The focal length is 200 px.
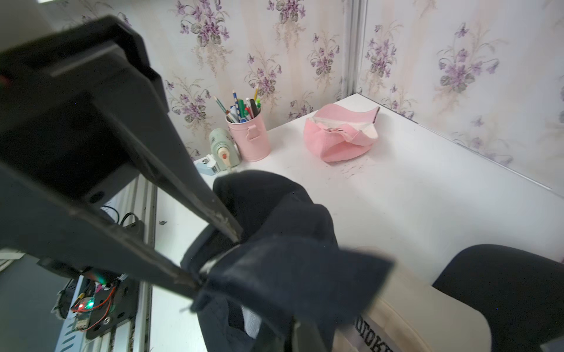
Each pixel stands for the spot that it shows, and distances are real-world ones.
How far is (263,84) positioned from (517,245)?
2.155ft

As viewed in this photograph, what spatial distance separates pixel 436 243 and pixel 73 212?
42.6 centimetres

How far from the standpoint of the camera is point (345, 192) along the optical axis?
42.7 centimetres

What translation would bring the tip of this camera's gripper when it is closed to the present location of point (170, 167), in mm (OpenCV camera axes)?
(-48, -53, -13)

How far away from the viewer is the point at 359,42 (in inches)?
25.69

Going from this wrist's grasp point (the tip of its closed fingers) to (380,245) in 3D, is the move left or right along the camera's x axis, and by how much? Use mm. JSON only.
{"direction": "right", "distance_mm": 165}

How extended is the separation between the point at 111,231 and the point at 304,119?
0.63 metres

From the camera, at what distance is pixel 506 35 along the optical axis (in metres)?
0.37

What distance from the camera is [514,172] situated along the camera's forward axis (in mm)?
414

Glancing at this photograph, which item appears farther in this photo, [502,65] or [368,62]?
[368,62]

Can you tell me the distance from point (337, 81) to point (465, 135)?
1.393 ft

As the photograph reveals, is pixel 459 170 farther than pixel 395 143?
No

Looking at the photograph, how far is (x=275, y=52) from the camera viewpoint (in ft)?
1.96

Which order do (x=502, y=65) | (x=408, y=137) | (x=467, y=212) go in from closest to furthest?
(x=467, y=212) → (x=502, y=65) → (x=408, y=137)

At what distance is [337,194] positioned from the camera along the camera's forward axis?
427 millimetres

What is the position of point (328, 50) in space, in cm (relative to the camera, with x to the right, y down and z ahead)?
(14.9, -39.0, 66.0)

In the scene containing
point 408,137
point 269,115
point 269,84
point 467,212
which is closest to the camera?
point 467,212

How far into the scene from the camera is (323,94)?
2.452 feet

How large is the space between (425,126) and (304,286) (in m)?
0.65

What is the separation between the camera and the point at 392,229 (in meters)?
0.35

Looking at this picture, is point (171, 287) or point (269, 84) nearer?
point (171, 287)

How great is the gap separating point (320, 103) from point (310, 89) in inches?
3.04

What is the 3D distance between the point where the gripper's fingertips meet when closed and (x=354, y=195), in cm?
35.6

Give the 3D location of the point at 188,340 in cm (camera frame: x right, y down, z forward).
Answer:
(-14.2, 22.9, 29.1)

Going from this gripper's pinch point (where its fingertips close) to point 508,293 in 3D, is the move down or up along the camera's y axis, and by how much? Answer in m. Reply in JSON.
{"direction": "down", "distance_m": 0.080}

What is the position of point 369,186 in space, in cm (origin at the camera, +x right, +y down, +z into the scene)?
(18.6, 2.4, 42.6)

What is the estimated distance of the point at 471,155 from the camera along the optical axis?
443mm
